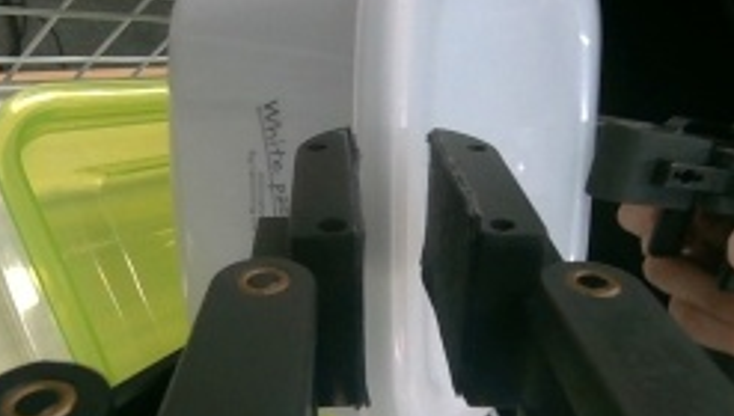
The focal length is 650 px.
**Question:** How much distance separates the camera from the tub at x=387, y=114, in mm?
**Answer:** 111 mm from the camera.

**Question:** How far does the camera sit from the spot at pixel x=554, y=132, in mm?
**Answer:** Roughly 194 mm.

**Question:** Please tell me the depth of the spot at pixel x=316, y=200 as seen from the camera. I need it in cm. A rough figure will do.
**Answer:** Close to 9 cm.

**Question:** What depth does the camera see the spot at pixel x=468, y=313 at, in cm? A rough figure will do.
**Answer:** I'd estimate 9 cm.

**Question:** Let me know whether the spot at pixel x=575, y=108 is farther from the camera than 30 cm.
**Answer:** Nope.

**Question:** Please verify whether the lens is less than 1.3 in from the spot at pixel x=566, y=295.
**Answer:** Nope.

